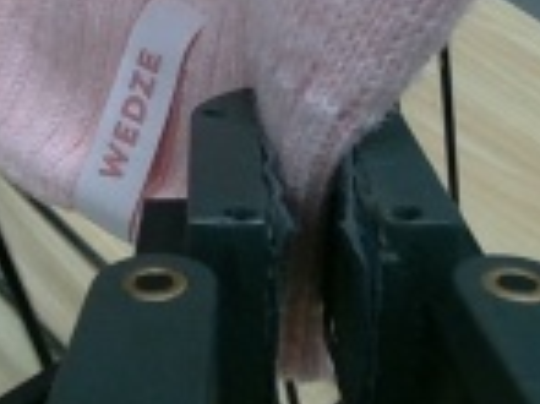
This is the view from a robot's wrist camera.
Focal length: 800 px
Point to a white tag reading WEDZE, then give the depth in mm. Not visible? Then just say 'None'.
(137, 108), 129 mm

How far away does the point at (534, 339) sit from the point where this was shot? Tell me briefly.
Around 65 mm.

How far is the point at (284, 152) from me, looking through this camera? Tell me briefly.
95 mm from the camera.

